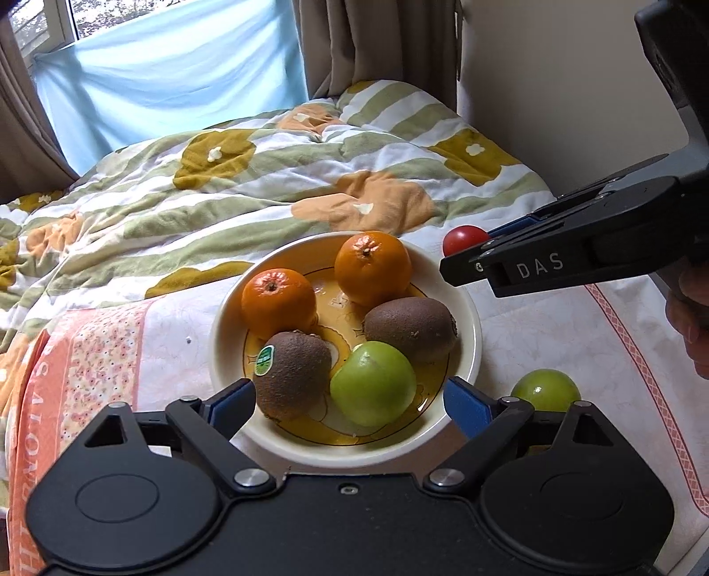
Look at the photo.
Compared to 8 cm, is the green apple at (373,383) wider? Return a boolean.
False
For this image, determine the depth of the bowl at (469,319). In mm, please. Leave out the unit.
233
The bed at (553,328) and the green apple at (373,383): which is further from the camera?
bed
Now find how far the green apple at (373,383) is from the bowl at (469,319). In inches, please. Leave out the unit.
3.7
